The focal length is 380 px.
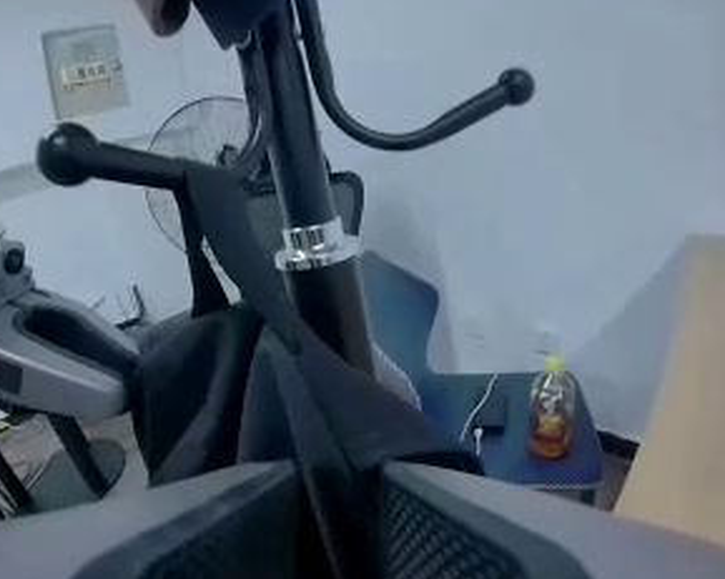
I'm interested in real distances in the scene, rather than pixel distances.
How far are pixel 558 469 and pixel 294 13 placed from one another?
79.4 cm

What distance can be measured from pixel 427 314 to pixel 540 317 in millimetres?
415

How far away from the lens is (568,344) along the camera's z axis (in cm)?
108.9

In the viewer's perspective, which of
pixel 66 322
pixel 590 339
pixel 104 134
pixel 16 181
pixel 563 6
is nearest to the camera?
pixel 66 322

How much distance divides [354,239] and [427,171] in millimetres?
1079

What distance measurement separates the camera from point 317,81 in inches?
7.82

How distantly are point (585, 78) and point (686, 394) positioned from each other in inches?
33.20

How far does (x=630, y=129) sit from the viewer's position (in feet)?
2.583

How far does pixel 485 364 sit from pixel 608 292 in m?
0.512

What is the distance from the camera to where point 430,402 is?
893 mm

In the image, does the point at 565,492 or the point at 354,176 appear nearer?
the point at 565,492

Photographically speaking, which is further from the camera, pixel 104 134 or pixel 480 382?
pixel 104 134

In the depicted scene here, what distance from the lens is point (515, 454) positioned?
700 mm

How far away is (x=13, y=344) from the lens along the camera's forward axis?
16.0 cm

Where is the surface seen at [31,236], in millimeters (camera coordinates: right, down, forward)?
(-1926, -302, 1762)

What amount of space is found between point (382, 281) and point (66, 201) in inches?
83.82

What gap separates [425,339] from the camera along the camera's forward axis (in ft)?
3.196

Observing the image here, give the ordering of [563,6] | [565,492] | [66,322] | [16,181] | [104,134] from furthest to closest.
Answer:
[104,134]
[16,181]
[563,6]
[565,492]
[66,322]

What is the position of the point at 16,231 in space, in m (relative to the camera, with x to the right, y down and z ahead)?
(-1.987, -0.327, 1.696)

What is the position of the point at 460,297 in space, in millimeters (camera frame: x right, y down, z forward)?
(342, 27, 1306)

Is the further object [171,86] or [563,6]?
[171,86]

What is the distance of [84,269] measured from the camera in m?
2.002

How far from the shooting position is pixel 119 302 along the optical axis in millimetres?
2168
